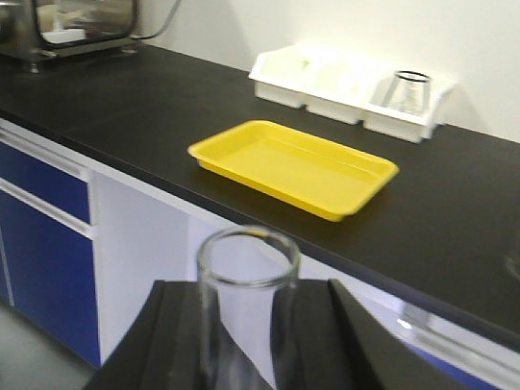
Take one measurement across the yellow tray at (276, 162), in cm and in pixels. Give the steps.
Physical size ≈ 34.6 cm
Endpoints: (205, 139), (373, 195)
Apparent size = √((373 − 205)² + (195 − 139)²) = 177 px
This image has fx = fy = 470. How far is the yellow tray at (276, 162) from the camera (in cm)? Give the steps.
Distance = focal length × physical size / apparent size = 470 × 34.6 / 177 = 91.9 cm
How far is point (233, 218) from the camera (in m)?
0.81
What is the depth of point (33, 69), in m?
1.33
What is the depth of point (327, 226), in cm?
77.5
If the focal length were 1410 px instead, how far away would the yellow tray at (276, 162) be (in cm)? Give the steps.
Distance = focal length × physical size / apparent size = 1410 × 34.6 / 177 = 275.6 cm
